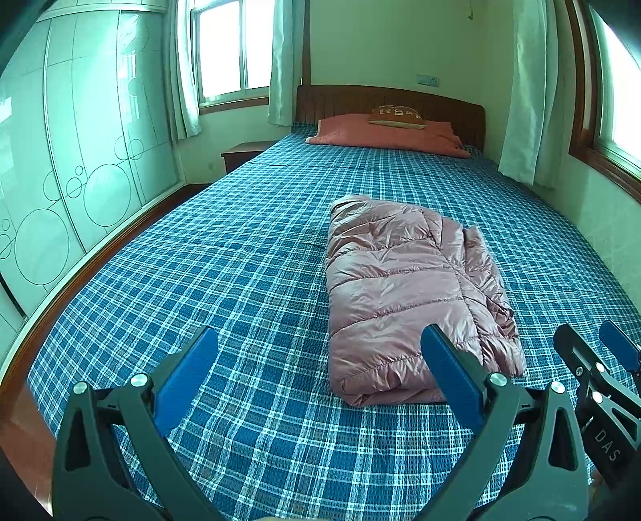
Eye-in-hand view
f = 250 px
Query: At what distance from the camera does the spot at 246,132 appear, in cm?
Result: 186 cm
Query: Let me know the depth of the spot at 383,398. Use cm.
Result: 23 cm
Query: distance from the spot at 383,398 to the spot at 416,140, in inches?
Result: 55 in
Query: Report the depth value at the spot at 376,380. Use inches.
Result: 8 in
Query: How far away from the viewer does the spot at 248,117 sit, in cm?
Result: 178 cm
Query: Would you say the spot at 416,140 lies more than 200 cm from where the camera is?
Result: no
